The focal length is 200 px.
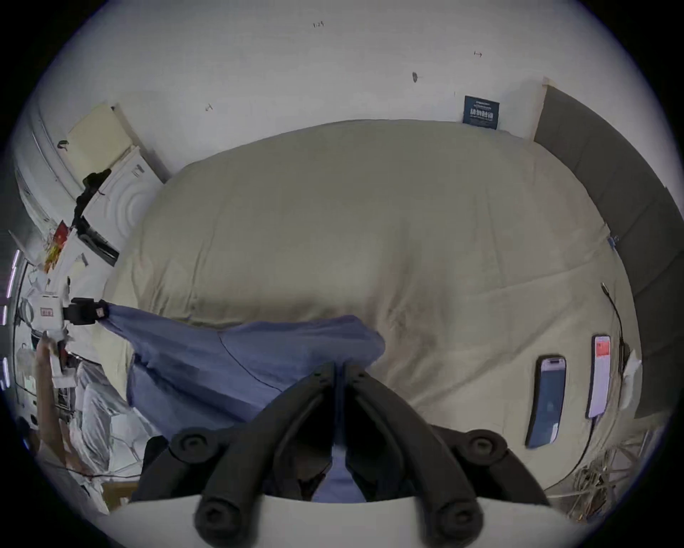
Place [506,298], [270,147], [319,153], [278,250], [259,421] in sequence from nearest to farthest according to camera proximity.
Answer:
[259,421]
[506,298]
[278,250]
[319,153]
[270,147]

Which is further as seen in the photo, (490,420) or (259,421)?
(490,420)

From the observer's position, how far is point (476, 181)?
0.382 metres

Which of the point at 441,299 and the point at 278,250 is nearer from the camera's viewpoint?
the point at 441,299

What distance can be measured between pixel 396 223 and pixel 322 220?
147 mm

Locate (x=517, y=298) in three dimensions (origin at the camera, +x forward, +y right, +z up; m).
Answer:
(0.248, 0.287, -0.039)

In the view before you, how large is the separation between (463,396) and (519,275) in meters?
0.222

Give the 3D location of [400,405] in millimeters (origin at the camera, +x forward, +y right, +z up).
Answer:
(66, 22, -50)

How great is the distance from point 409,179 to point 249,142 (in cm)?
91.8

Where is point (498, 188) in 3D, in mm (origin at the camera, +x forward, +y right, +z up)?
(360, 375, 206)

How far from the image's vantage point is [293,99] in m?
0.662

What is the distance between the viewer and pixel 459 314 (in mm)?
263

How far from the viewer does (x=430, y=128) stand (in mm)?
570

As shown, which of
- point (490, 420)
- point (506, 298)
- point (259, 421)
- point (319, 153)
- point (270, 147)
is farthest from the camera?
point (270, 147)

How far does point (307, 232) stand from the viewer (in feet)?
1.278

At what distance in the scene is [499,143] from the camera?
1.569ft

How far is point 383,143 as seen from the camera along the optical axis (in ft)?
1.748

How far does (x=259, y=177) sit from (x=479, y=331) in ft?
2.208

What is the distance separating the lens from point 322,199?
430 mm

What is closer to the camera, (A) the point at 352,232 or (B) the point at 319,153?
(A) the point at 352,232

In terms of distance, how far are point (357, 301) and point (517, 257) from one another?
1.002 ft

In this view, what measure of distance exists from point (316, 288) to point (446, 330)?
212 mm

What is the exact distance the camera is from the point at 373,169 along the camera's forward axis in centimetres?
46.0
